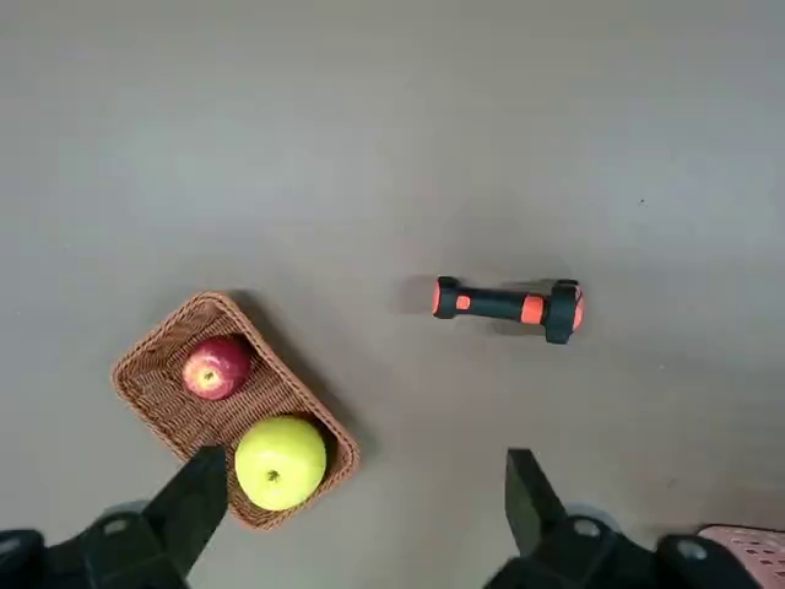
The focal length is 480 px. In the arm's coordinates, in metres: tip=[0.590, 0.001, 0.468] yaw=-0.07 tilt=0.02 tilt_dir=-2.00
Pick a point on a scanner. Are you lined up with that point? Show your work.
Scanner: pixel (507, 306)
Spot straight below the gripper: (396, 287)
Offset right in the picture ≈ 0.129 m
Offset up in the picture ≈ -0.014 m
Picture right, in the arm's axes = (cos(yaw), sin(yaw)) = (cos(-0.07), sin(-0.07)) = (0.998, -0.070)
Picture up, in the arm's axes = (-sin(yaw), cos(yaw)) = (0.070, 0.998)
Move = offset right · picture right + offset up · picture up = 0.129 · (0.998, -0.070) + (-0.014) · (0.070, 0.998) = (0.128, -0.023) m
New position = tip + move = (0.590, 0.001) + (0.128, -0.023) = (0.718, -0.022) m
Distance to move = √(0.128² + (-0.023)²) = 0.130 m
Lined up (within 0.02 m)? 0.130 ≥ 0.02, so no
